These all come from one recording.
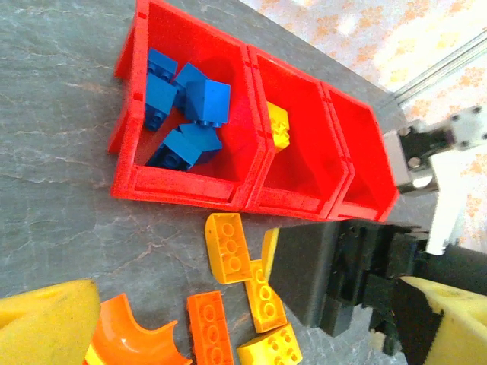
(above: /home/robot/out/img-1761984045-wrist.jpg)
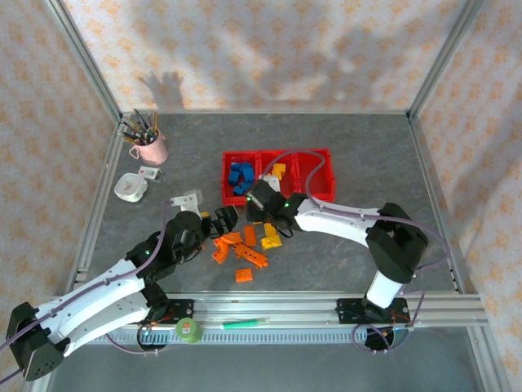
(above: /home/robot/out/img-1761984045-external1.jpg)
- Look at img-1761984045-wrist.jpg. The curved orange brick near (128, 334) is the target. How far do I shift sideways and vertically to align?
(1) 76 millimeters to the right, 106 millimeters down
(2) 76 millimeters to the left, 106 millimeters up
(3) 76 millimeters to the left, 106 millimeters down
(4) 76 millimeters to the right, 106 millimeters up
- (3)
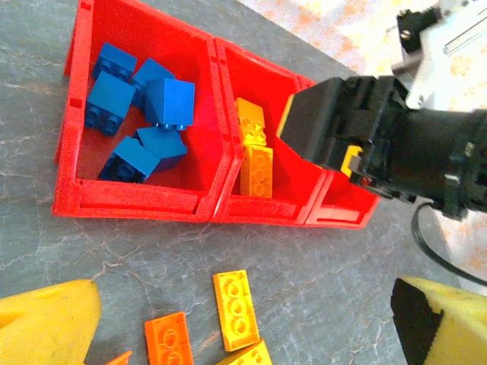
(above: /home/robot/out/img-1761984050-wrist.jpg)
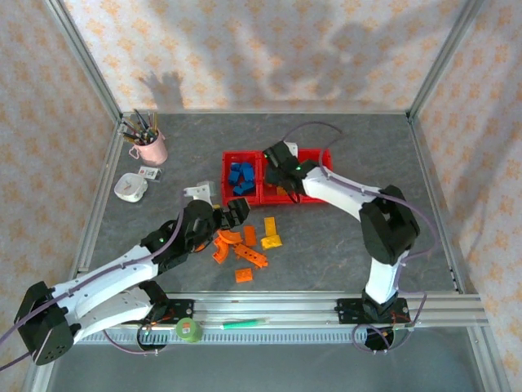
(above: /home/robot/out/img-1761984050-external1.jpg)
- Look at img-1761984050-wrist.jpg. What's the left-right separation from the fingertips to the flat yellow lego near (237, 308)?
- 5 millimeters to the left
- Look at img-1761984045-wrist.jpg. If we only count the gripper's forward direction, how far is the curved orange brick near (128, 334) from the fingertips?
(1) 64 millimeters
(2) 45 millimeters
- (1)
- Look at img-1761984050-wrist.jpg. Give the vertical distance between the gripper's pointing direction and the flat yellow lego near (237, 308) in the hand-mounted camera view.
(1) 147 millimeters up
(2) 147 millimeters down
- (2)
